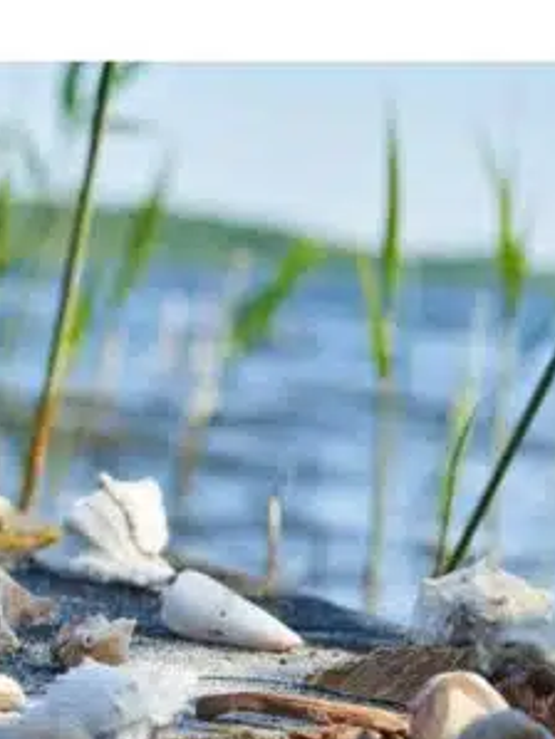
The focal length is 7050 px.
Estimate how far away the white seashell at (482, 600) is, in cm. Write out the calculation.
Opposite edges: (415, 600), (554, 600)
Actual span ≈ 4.2 cm
Apparent span = 554 − 415 = 139 px
Distance = focal length × actual span ÷ apparent span = 7050 × 4.2 ÷ 139 = 213.0 cm
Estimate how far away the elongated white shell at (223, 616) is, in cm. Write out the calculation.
Opposite edges: (163, 587), (291, 651)
Actual span ≈ 4.5 cm
Apparent span = √((291 − 163)² + (651 − 587)²) = 143 px
Distance = focal length × actual span ÷ apparent span = 7050 × 4.5 ÷ 143 = 221.9 cm
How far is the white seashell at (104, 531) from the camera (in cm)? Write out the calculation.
Opposite edges: (33, 560), (167, 560)
Actual span ≈ 4.5 cm
Apparent span = 167 − 33 = 134 px
Distance = focal length × actual span ÷ apparent span = 7050 × 4.5 ÷ 134 = 236.8 cm
